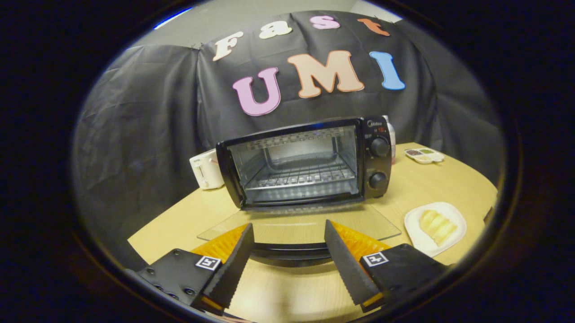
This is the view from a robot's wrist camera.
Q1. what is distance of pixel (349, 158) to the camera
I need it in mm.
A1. 323

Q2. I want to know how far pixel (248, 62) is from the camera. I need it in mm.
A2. 638

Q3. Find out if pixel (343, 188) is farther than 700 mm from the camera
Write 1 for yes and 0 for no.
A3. 0

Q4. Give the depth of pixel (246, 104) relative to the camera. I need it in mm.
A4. 745

